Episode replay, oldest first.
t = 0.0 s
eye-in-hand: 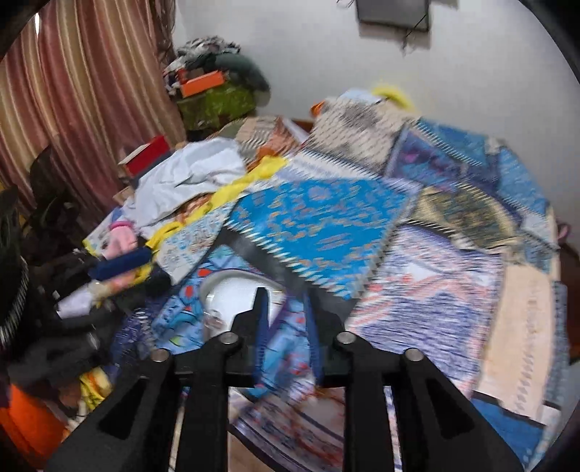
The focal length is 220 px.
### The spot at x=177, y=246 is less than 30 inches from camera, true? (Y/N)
Y.

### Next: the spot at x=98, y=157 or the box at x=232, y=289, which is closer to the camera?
The box at x=232, y=289.

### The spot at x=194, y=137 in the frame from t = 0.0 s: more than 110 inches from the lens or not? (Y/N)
N.

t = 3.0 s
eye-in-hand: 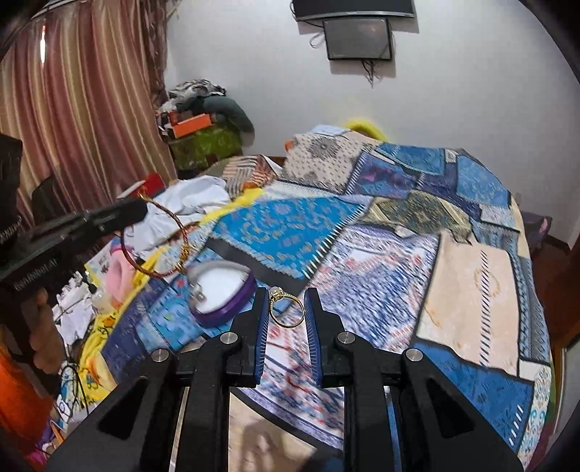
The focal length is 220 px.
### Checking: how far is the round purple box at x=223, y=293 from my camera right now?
11.2 inches.

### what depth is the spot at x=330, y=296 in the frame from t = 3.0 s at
9.7 inches.

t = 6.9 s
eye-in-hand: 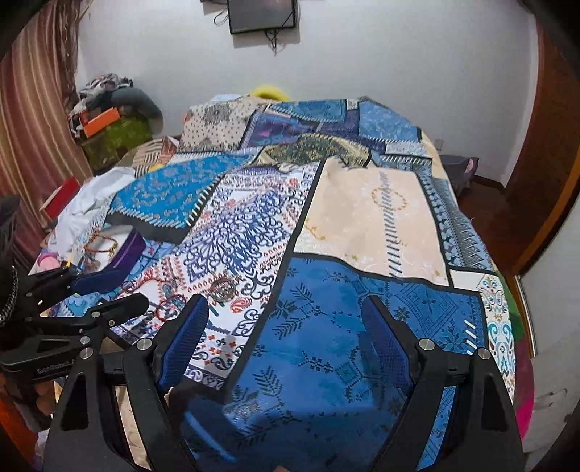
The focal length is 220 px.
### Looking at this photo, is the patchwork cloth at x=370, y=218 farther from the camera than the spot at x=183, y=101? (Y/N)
N.

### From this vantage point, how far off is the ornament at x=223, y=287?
7.1 inches.

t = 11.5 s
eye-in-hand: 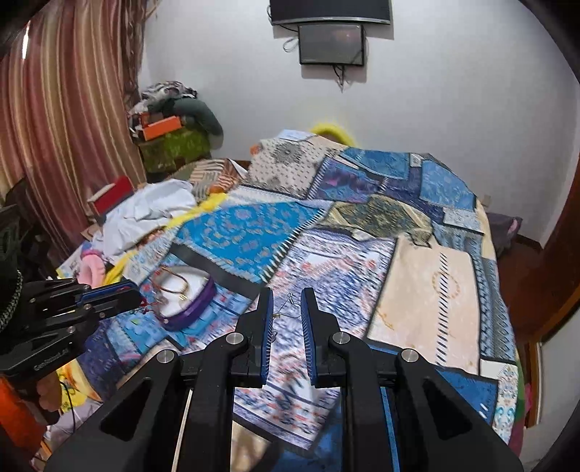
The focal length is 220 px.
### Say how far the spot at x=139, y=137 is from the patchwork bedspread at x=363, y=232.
68.6 inches.

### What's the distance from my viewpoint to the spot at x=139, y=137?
52.3 inches.

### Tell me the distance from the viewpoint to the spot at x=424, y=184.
23.3 inches.

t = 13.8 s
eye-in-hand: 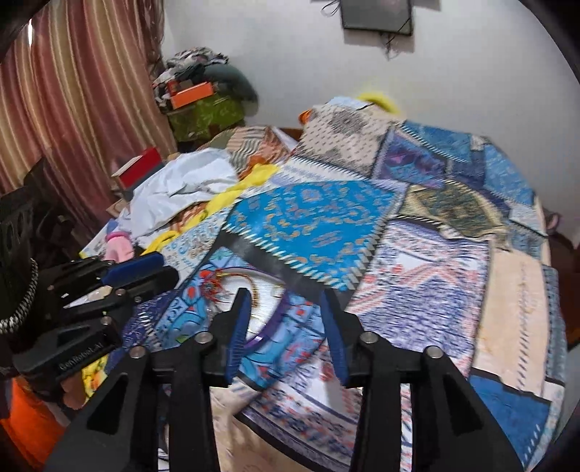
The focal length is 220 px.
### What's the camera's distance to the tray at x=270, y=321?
8.5 inches.

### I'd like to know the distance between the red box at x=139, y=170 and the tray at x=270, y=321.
44.2 inches.

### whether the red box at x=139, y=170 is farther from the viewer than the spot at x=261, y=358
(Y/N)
Y.

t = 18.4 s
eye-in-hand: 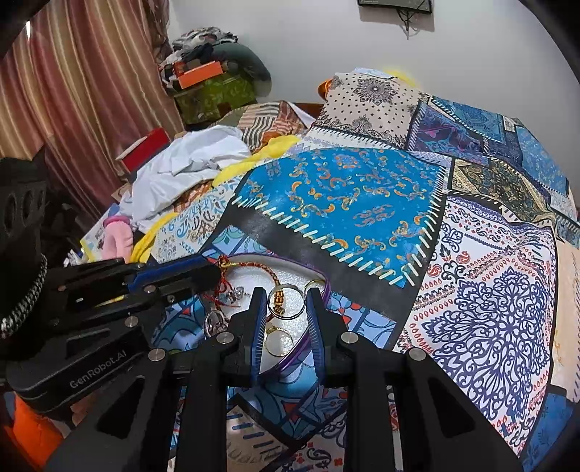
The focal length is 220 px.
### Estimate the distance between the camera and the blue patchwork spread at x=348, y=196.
9.2 inches.

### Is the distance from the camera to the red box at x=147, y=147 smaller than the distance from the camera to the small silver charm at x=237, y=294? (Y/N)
N.

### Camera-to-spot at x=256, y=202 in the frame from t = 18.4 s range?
9.3 inches.

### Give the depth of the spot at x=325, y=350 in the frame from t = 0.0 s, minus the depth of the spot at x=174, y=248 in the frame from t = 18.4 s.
-8.4 inches.

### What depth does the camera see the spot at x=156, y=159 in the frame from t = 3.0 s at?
62.0 inches.

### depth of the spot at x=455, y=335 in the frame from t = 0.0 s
5.7 inches.

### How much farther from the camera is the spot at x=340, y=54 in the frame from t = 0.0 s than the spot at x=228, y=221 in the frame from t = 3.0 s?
21.6 inches.

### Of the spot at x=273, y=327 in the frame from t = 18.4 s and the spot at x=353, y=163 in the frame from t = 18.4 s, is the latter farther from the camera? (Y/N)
Y.

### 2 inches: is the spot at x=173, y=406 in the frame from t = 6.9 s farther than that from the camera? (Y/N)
Y.

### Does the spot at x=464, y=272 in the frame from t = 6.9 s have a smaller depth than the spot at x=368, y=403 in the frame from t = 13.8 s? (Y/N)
N.

